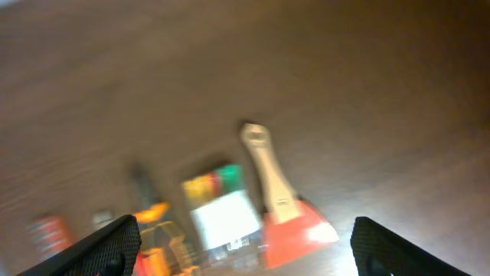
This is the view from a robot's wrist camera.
**Would the gripper have to move left or right to meet the tan handle at (279,195)? Answer in JSON.**
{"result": "right"}

**How far should the end effector advance along its axis to be level with the tan handle at (279,195), in cm? Answer in JSON.**
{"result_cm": 17.8}

